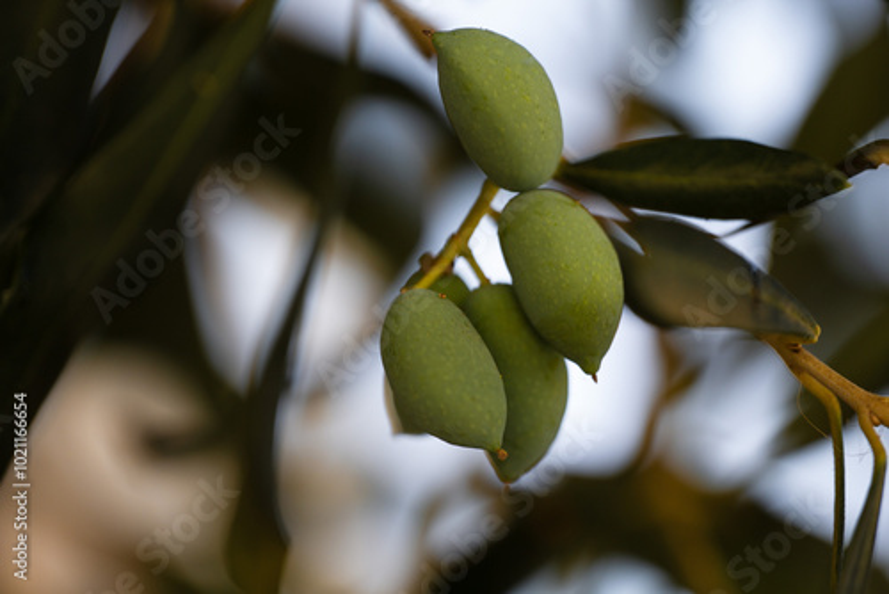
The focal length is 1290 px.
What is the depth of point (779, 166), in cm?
15.2
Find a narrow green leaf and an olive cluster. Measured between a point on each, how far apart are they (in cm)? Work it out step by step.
Narrow green leaf: pixel (706, 176), depth: about 15.8 cm
Olive cluster: pixel (544, 256), depth: about 14.6 cm
Gap in the image plane: about 2.3 cm
Depth gap = 15.8 - 14.6 = 1.2 cm
Straight-line distance = sqrt(gap in the image plane^2 + depth gap^2) = sqrt(2.3^2 + 1.2^2) = 2.6 cm
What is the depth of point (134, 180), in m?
0.175
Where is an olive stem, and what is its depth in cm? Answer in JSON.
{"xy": [461, 235], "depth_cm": 15.8}
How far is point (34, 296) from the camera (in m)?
0.167
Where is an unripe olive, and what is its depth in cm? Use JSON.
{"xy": [520, 377], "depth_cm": 15.3}
